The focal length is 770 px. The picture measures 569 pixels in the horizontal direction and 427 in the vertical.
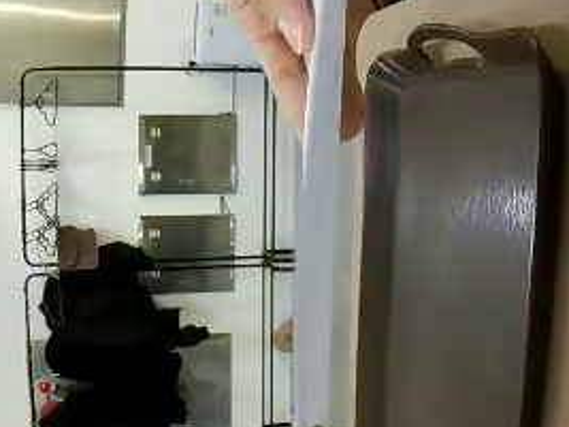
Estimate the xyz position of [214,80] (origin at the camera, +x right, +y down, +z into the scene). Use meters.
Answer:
(-0.389, -0.737, 4.206)

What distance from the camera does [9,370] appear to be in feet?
13.52

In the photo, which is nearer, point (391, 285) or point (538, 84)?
point (538, 84)

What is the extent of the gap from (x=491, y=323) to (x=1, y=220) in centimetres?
388.0

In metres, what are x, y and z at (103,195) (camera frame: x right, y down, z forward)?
(-0.989, -0.104, 4.131)

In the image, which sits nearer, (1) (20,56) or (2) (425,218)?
(2) (425,218)

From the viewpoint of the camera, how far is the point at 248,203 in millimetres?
4345

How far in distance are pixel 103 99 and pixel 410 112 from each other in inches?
142.88

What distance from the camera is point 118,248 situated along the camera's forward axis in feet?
13.65

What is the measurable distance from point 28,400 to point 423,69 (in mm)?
4064

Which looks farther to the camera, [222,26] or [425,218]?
[222,26]

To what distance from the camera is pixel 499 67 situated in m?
0.50

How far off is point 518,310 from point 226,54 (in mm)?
3754

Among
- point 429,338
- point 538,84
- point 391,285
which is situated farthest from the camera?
point 391,285

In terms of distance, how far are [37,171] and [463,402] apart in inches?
149.06

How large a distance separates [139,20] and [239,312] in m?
1.75

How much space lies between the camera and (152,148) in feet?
13.69

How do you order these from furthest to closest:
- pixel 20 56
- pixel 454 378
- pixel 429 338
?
pixel 20 56 > pixel 429 338 > pixel 454 378

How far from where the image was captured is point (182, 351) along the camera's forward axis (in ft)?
14.30

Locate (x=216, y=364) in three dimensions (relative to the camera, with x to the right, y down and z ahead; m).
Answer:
(-0.401, 0.876, 4.430)

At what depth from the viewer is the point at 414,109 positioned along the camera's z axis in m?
0.65

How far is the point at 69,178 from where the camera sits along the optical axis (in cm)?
407.3

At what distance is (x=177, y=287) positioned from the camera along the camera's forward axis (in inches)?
169.97
